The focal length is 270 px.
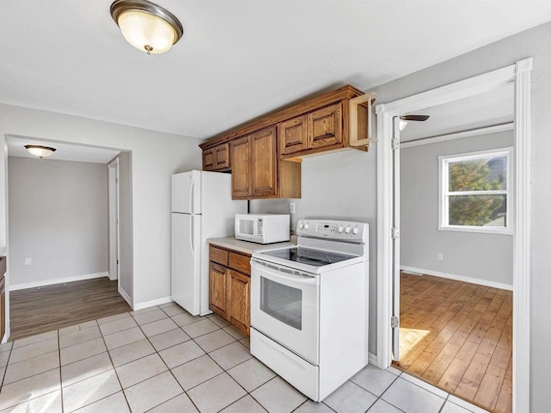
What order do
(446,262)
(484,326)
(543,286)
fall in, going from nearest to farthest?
1. (543,286)
2. (484,326)
3. (446,262)

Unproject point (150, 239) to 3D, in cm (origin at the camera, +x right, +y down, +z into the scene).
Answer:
(-163, 43, 361)

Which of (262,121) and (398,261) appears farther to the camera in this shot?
(262,121)

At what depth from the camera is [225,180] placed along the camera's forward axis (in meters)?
3.45

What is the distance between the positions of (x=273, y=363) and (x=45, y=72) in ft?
9.39

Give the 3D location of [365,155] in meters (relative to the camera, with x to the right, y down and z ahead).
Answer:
(0.78, -0.44, 2.30)

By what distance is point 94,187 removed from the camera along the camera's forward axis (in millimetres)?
5065

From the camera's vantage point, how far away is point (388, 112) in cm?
217

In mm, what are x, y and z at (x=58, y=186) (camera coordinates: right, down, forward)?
(-3697, -349, 4790)

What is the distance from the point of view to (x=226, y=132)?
12.5 feet

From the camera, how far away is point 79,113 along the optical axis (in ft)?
9.95

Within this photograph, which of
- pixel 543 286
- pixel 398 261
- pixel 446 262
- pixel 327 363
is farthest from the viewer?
pixel 446 262

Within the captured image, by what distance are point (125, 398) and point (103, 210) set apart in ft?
13.3

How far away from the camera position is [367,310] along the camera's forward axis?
2.24 m

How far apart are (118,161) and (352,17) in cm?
382

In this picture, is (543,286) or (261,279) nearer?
(543,286)

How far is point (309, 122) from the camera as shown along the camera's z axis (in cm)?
241

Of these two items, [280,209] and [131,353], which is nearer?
[131,353]

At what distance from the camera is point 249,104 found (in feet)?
9.18

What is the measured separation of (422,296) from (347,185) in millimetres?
2461

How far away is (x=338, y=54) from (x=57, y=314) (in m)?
4.20

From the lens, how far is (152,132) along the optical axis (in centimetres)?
362

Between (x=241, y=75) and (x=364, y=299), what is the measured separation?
207cm
